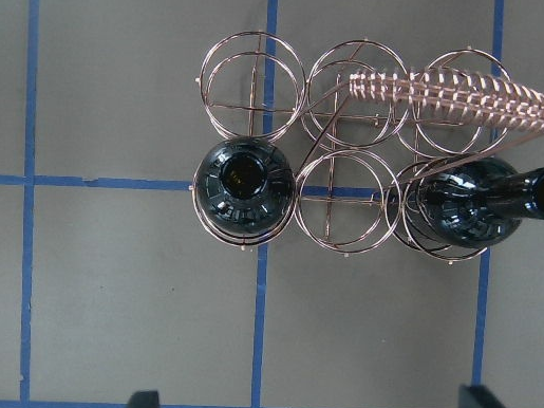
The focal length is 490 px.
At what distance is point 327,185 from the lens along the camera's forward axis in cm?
51.6

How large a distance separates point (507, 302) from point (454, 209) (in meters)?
0.238

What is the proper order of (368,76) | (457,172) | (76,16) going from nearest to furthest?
(368,76) < (457,172) < (76,16)

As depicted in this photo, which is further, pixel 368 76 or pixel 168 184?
pixel 168 184

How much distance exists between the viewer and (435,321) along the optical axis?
0.525m

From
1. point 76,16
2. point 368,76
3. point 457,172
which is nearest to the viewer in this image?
point 368,76

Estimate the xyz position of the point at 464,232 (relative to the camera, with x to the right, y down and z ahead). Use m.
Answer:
(0.140, 0.020, 0.354)

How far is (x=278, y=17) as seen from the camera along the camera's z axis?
0.510 m

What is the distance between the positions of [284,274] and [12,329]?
294 millimetres

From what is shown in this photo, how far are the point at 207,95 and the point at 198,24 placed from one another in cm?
7.9

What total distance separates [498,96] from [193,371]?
0.432m

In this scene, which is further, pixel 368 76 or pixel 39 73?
pixel 39 73

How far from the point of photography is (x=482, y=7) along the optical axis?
515mm

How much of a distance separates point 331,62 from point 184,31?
0.509 feet

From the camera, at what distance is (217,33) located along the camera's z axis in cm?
50.9

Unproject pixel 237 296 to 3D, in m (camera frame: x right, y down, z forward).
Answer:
(-0.037, 0.099, 0.519)

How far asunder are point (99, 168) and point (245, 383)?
275 mm

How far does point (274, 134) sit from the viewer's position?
0.471 metres

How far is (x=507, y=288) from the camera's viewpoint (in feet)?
1.724

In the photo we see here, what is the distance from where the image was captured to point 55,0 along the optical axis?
50.2cm

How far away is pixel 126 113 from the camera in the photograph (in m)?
0.508

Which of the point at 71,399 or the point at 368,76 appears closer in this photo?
the point at 368,76

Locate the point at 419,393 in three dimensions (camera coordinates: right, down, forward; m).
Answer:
(0.161, 0.207, 0.527)
